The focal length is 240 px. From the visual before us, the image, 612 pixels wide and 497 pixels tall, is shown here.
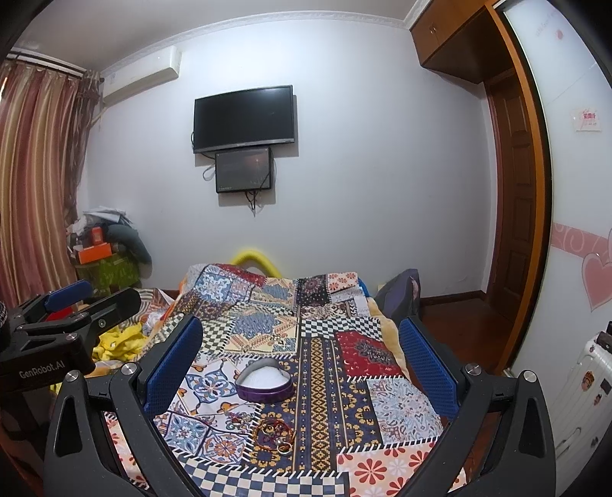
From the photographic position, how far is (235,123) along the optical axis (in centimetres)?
141.6

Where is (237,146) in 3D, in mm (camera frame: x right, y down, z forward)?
(-414, -723, 1460)

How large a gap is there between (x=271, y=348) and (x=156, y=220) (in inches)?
64.77

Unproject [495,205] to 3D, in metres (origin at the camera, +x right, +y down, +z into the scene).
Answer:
(1.719, -0.409, 1.491)

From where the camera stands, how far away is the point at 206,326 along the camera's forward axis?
590 millimetres

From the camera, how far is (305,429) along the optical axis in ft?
0.915

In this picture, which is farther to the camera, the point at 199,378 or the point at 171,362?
the point at 199,378

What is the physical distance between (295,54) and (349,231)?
1.459m

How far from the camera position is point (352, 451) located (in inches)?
9.02

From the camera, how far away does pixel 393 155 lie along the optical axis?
1508 millimetres

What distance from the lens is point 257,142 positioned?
4.756ft

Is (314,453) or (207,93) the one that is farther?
(207,93)

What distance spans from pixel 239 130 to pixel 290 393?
1.569m

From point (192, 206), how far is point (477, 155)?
2.375m

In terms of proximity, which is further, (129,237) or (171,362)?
(129,237)

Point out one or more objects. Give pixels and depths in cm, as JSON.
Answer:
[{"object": "busy patchwork quilt", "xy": [329, 337], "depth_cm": 55.6}, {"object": "heart-shaped purple tin", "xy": [263, 384], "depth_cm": 36.4}, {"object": "dark television", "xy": [244, 117], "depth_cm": 140.6}]

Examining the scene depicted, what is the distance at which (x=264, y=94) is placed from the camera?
136.4 cm

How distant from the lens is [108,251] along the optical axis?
131.0 centimetres
